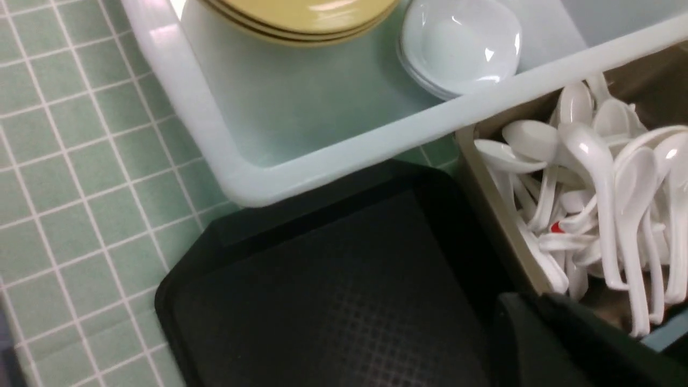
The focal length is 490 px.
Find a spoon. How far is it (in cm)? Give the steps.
Location: (636, 172)
Endpoints: (630, 302), (636, 150)
Size in the image = sqrt((636 - 630)^2 + (302 - 150)^2) = 152 px
Physical size: about 12.7 cm
Depth = focal length * physical size / size in the image = 490 * 12.7 / 152 = 40.9 cm
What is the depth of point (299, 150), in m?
0.474
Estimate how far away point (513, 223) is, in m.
0.405
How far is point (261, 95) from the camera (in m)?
0.481
